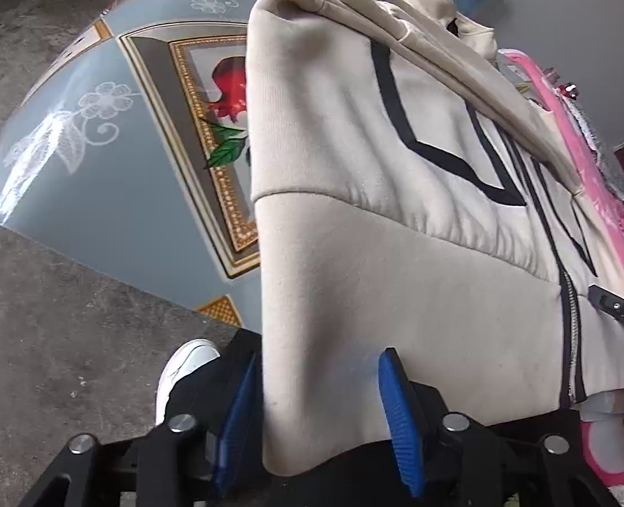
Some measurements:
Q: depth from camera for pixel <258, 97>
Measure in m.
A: 0.130 m
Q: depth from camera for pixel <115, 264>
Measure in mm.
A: 93 mm
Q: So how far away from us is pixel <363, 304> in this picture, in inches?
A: 4.7 in
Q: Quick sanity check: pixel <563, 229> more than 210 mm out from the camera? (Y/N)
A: Y
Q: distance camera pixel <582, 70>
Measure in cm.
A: 174.1 cm
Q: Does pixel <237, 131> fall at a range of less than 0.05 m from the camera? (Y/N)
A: N
